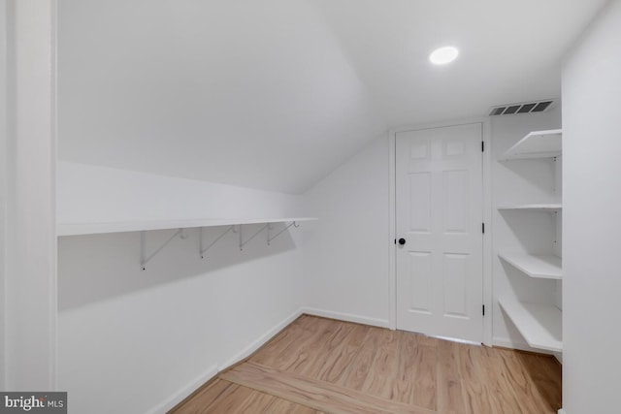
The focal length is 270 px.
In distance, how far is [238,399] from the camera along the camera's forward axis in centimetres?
168

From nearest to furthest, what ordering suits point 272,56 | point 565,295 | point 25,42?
point 25,42, point 272,56, point 565,295

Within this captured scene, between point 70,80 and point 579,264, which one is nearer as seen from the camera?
point 70,80

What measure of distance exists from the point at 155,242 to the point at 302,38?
130 cm

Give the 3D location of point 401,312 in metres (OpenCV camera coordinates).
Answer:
(0.92, 1.07, 2.73)

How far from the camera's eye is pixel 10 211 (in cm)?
37

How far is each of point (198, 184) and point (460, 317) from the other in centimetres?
256

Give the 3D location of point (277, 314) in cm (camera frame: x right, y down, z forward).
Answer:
(-33, 108, 268)

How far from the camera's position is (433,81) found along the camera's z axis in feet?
5.92

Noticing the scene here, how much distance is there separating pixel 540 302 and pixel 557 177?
1.06 metres

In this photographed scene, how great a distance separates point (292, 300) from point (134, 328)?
1784mm

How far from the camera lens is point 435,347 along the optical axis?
2398 mm

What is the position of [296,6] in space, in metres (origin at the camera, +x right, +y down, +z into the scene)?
(-0.06, -0.83, 1.11)

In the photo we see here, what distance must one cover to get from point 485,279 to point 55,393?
284cm

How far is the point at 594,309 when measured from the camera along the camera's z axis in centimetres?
122

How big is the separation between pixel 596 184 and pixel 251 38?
1654mm

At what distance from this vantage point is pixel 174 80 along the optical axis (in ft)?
3.57

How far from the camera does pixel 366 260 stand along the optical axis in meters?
2.89

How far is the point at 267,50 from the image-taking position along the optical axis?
1.21 metres

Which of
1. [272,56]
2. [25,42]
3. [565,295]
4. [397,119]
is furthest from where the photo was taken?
[397,119]

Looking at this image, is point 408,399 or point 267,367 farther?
point 267,367

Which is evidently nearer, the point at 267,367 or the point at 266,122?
the point at 266,122

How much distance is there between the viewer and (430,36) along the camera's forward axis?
4.39ft
